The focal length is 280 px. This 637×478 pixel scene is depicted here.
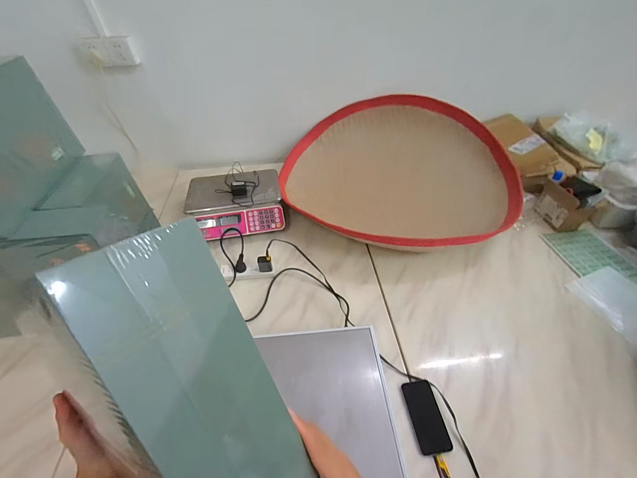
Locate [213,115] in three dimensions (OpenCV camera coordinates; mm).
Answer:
(-545, -644, 1478)

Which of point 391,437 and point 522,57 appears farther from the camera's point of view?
point 522,57

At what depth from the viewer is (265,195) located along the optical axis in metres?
1.04

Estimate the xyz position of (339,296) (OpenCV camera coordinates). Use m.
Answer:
(0.062, 0.171, 0.850)

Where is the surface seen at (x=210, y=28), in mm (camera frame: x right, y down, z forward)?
(-494, -961, 1297)

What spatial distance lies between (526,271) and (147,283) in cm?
106.1

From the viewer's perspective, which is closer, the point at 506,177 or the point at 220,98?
the point at 506,177

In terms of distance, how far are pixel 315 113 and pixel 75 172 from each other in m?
1.25

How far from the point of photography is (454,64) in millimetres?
1655

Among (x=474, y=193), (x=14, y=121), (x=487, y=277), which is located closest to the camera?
(x=14, y=121)

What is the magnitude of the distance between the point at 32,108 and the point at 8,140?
0.10 meters

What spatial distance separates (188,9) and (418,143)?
114.6 centimetres

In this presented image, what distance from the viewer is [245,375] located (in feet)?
0.72

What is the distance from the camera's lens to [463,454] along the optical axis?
1.916ft

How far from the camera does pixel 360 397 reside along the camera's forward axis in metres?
0.56

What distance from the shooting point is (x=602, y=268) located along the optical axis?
90.7 centimetres

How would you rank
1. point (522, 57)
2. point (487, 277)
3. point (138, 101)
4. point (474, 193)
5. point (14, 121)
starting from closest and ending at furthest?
1. point (14, 121)
2. point (487, 277)
3. point (474, 193)
4. point (138, 101)
5. point (522, 57)

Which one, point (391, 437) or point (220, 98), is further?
point (220, 98)

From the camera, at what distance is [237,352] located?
22.0 centimetres

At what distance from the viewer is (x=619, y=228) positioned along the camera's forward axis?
981 mm

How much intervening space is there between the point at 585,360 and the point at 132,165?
1.81m

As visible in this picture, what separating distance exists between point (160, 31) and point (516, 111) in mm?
1702

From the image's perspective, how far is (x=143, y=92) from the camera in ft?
4.15
